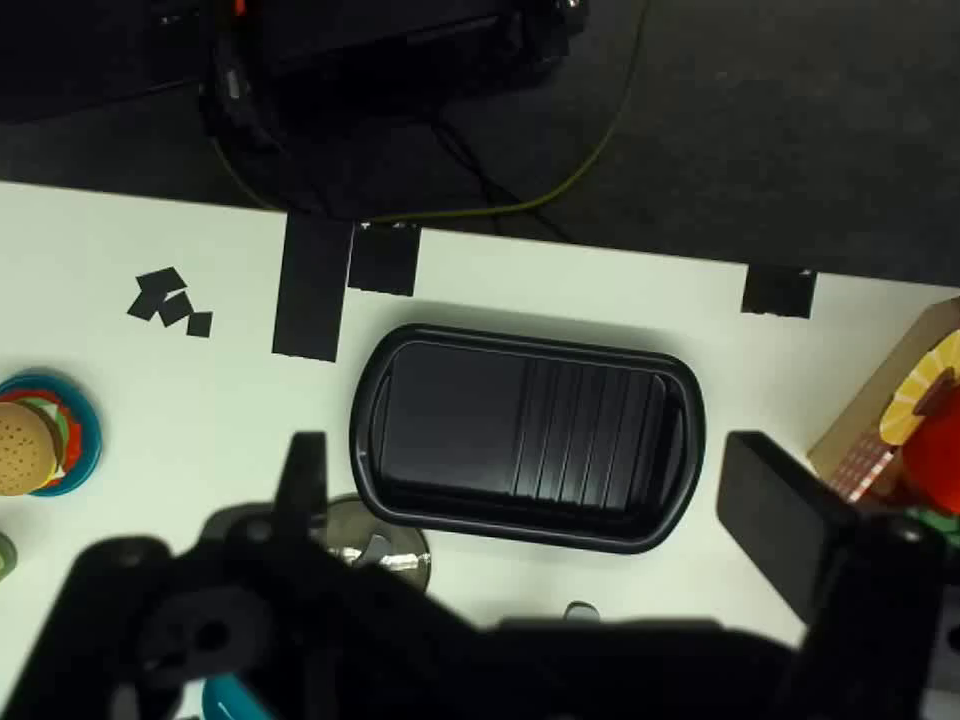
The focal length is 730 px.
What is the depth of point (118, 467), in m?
0.59
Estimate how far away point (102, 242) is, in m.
0.55
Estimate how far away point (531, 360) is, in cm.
54.5
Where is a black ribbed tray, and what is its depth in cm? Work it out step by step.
Location: (528, 438)
Opposite edges: (352, 417), (701, 461)
Size in pixels = √((701 - 352)² + (461 - 417)²) = 352 px
True size ≈ 25.6 cm
Distance from the camera = focal length × true size / size in pixels = 730 × 25.6 / 352 = 53.1 cm
